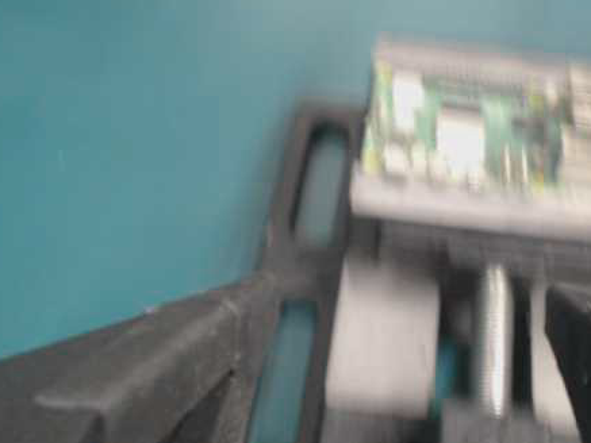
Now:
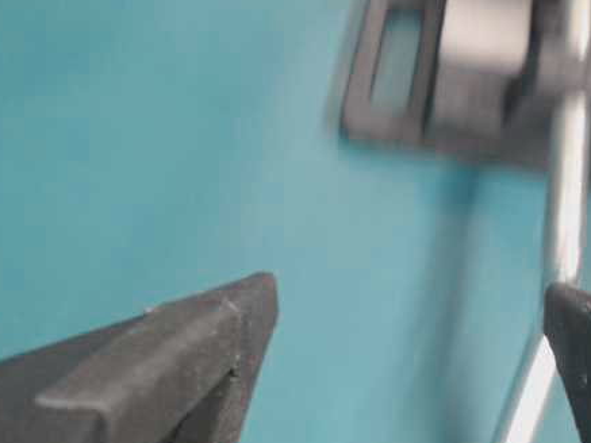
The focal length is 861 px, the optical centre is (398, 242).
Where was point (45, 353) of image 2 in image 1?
on the gripper
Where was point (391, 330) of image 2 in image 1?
out of view
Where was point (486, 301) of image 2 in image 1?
out of view
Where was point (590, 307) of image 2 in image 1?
on the gripper
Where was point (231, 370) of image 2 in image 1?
on the gripper
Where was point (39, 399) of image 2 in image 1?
on the gripper
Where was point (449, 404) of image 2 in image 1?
out of view
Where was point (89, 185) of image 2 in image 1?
out of view
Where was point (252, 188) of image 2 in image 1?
out of view
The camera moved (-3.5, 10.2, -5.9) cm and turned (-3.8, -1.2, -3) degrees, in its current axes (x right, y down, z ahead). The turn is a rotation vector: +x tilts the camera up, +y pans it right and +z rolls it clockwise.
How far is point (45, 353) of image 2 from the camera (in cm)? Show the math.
Same point in image 1: it moves with the camera, so can't triangulate
Depth by eye ≈ 10.8 cm
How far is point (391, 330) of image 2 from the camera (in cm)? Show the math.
Same point in image 1: out of view, so can't triangulate
Depth by eye ≈ 29.3 cm
